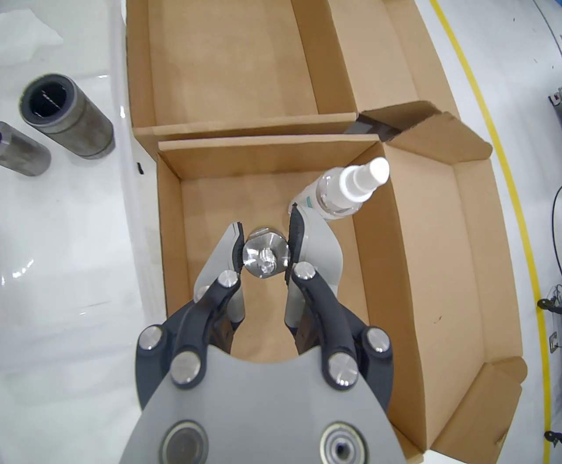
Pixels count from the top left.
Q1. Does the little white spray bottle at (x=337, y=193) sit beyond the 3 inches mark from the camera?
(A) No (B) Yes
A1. B

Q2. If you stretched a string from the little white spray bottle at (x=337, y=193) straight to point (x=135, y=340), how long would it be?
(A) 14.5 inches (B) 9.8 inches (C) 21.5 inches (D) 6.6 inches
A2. B

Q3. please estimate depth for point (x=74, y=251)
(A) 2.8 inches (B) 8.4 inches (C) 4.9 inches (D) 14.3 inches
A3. B

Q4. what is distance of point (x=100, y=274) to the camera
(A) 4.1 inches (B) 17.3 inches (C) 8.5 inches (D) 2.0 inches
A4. C

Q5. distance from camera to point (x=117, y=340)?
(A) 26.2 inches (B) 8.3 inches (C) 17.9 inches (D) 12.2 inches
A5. B

